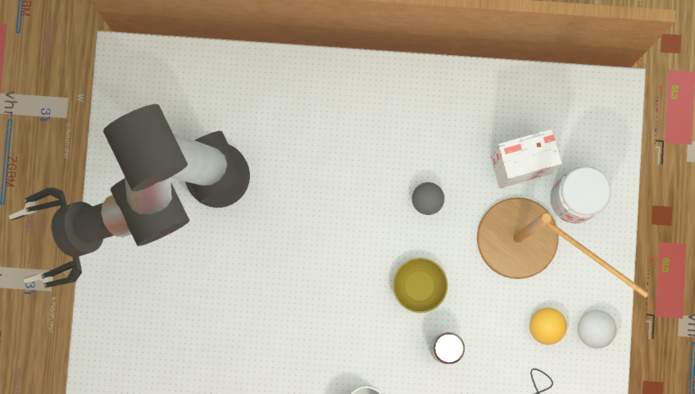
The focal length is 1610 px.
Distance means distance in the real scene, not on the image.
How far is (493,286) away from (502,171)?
223 millimetres

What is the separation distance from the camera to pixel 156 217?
2.349 metres

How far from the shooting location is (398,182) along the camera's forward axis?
2842 millimetres

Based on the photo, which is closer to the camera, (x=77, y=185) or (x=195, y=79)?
(x=195, y=79)

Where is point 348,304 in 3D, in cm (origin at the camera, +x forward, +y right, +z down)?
(282.2, 0.2, 18.8)

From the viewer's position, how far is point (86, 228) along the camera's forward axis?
2440 mm

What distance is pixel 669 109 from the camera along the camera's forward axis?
355.8 centimetres

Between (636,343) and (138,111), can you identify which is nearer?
(138,111)

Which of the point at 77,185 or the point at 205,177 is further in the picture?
the point at 77,185

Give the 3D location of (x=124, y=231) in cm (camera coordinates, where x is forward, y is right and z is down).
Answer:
(240.4, -33.4, 5.1)

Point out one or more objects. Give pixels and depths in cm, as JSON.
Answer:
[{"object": "can", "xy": [447, 348], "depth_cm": 268.0}]

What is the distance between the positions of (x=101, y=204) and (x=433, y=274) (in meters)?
0.662

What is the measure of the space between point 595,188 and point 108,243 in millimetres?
854

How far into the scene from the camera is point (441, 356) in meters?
2.679

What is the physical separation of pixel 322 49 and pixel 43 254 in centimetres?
99.3

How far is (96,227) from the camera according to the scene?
2.429 meters

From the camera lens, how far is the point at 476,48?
9.864 ft

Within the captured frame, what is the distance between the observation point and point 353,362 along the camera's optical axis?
2.812 metres
